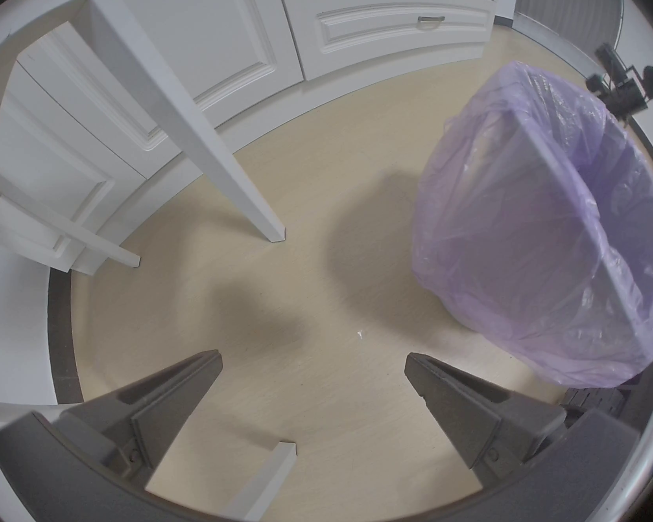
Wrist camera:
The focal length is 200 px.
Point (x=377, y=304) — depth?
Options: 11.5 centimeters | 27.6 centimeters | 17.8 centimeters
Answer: 27.6 centimeters
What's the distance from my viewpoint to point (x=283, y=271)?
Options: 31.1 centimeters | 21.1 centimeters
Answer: 31.1 centimeters
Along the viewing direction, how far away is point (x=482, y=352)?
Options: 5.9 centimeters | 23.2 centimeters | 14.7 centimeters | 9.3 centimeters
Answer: 23.2 centimeters
